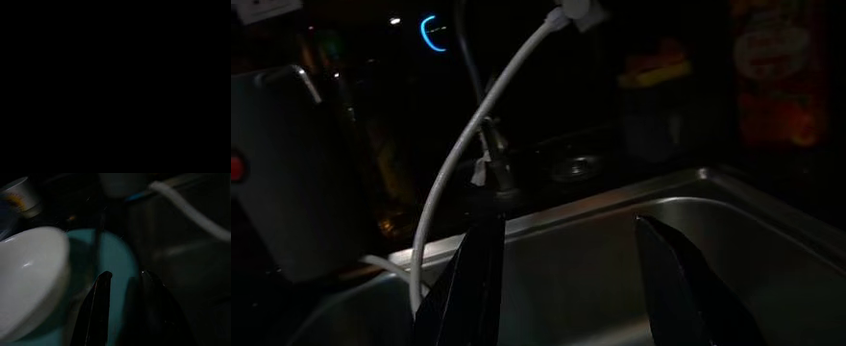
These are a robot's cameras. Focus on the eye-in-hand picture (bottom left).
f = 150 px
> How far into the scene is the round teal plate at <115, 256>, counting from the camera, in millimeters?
about 179 millimeters
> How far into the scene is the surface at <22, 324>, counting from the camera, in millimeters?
about 113 millimeters
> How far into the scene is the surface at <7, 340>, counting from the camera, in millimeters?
about 115 millimeters
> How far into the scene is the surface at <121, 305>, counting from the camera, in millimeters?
about 124 millimeters
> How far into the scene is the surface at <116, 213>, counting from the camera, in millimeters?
about 276 millimeters
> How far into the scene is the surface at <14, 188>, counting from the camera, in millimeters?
about 309 millimeters
